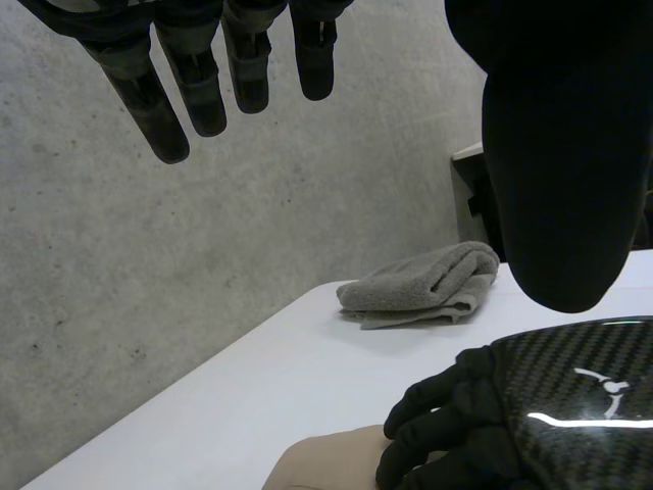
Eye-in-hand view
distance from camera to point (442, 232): 151.8 centimeters
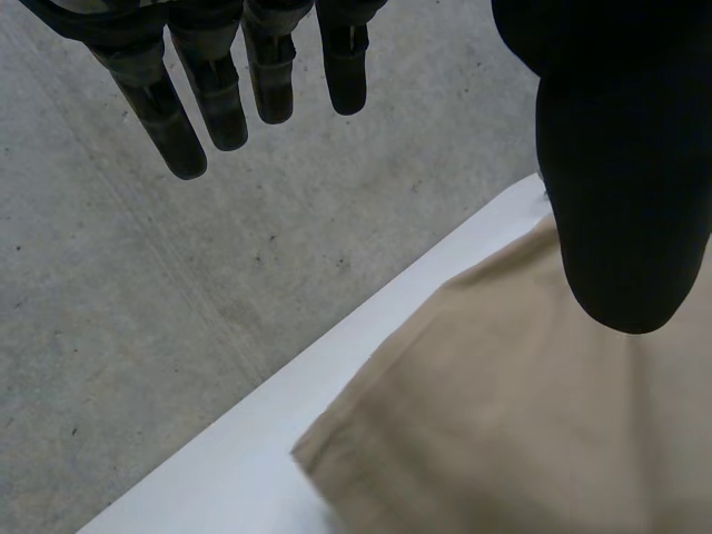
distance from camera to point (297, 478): 34.1 centimeters
